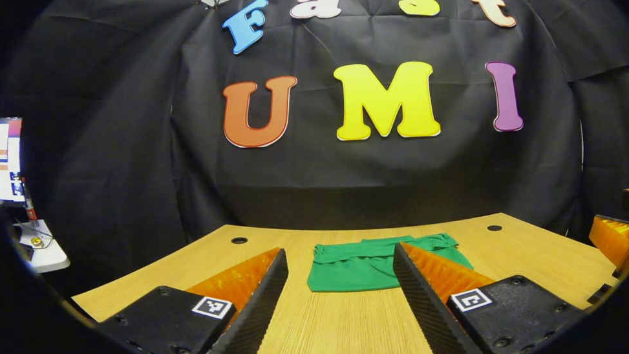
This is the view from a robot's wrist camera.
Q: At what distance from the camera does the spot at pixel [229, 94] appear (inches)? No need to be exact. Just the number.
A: 27
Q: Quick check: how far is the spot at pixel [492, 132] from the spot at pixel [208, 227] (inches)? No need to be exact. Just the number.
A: 45
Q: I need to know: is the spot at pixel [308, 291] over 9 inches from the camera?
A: yes
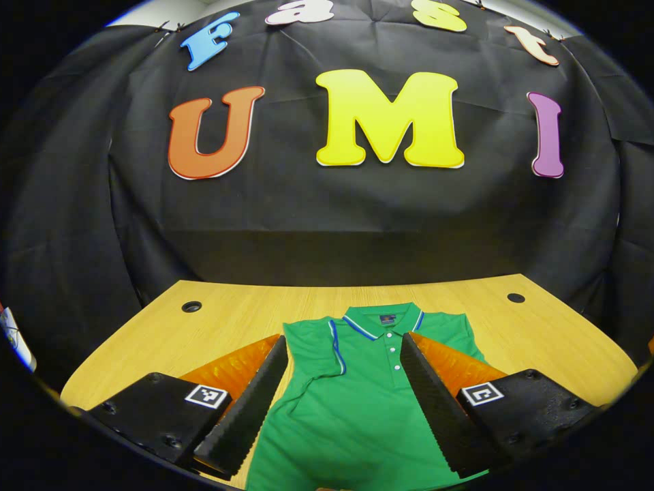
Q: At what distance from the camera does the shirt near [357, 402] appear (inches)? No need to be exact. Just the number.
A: 9
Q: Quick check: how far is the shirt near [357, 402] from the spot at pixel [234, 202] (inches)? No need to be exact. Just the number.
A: 21
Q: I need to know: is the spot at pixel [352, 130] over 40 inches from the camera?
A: no
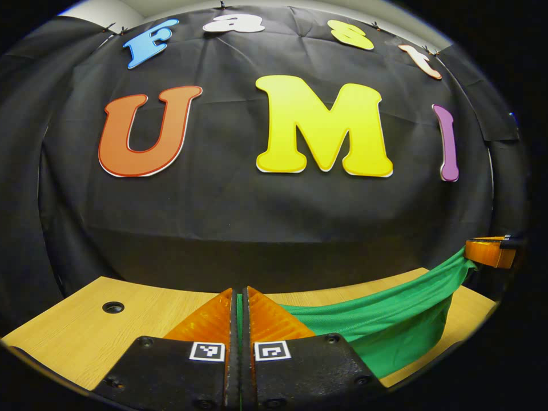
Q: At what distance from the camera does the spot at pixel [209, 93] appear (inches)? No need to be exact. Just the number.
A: 14
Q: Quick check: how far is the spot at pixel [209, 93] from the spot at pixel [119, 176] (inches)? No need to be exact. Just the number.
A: 13
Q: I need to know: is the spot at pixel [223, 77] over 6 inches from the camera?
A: yes
